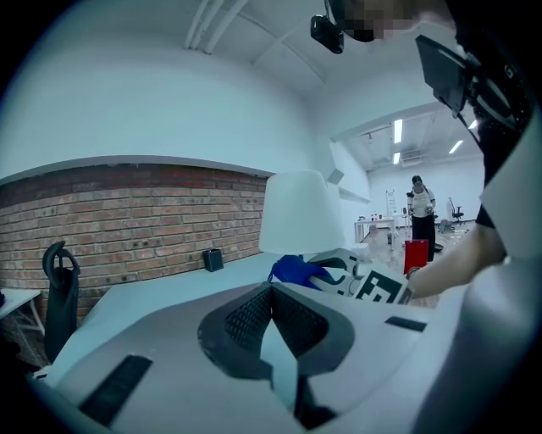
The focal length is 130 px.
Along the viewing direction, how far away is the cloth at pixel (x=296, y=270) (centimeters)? 24.9 cm.
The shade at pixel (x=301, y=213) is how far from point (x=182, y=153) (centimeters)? 77.1 cm.
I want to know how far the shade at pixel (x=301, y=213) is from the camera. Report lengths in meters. 0.247 m.
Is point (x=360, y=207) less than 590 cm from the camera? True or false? True.
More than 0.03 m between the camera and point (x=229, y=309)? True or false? True.
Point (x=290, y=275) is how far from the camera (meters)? 0.251 m.
